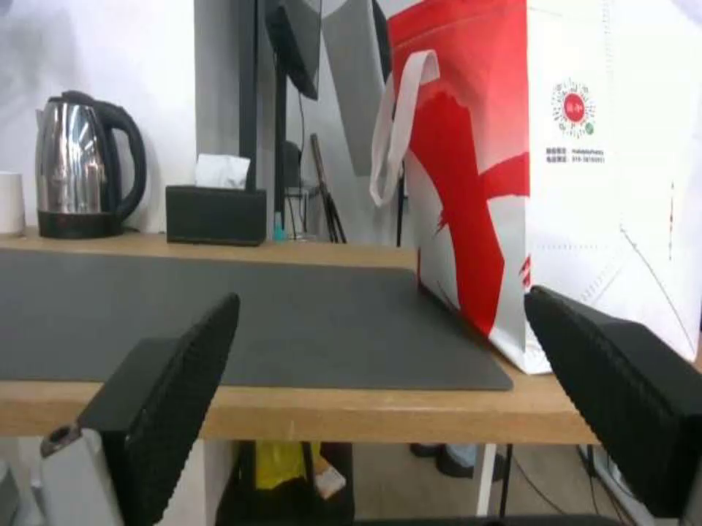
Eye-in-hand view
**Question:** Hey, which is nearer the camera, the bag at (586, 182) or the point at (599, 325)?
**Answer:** The point at (599, 325) is nearer the lens.

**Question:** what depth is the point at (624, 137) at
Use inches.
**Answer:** About 13.0 in.

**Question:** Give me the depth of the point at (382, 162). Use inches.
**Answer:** Depth: 18.4 in.

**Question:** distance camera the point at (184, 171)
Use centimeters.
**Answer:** I'd say 88.5 cm.

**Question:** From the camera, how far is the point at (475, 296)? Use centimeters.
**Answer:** 37.2 cm or so.

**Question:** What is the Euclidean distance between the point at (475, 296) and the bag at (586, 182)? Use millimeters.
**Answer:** It comes to 127 mm.

